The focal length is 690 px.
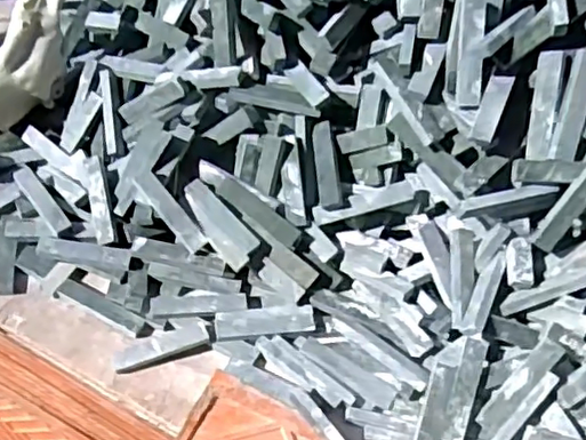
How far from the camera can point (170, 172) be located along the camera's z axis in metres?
0.453

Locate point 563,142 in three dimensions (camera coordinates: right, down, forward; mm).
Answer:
(154, -43, 440)

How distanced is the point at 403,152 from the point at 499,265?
93 millimetres

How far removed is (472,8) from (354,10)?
6.9 cm

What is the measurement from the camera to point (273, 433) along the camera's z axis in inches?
16.10

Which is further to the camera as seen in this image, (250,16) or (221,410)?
(250,16)

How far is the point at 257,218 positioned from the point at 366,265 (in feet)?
0.250

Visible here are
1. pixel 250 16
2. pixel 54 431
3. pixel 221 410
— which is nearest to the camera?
pixel 221 410

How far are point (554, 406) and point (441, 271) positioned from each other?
0.100 metres

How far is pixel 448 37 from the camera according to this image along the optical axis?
457 millimetres

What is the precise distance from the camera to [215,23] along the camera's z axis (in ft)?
1.522

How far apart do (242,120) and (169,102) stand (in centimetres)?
5.1

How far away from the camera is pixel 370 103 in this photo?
46.9 cm

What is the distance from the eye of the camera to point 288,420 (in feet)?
1.359

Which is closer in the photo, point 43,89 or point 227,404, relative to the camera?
point 227,404

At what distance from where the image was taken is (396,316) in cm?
45.3

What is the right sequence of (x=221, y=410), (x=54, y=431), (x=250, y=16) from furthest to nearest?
1. (x=54, y=431)
2. (x=250, y=16)
3. (x=221, y=410)

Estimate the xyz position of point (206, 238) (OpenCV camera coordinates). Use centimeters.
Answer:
(-5.7, 1.2, 44.6)

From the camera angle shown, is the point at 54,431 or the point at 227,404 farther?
the point at 54,431

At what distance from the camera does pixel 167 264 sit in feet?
1.473

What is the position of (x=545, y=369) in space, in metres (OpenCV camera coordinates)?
(0.142, 0.087, 0.415)

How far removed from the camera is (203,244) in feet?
1.462

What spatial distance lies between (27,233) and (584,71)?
34.9cm
